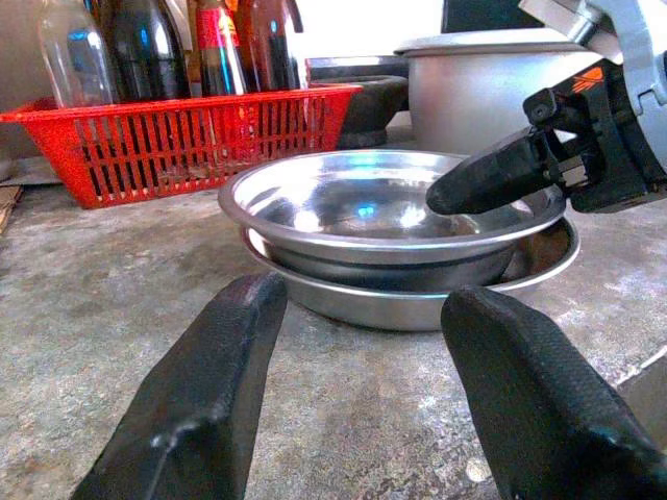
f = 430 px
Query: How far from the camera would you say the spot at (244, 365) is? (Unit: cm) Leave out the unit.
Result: 6.5
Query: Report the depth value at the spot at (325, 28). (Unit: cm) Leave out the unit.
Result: 65.8
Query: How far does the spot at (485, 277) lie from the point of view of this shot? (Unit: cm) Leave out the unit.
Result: 19.4
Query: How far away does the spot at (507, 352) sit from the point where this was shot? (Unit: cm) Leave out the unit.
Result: 7.4
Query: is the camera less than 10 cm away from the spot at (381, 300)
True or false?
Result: False.
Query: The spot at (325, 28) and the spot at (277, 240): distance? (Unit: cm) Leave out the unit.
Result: 59.2
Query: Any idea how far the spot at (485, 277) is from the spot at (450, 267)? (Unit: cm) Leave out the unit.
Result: 2.8
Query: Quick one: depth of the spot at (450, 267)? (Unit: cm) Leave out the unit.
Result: 17.6
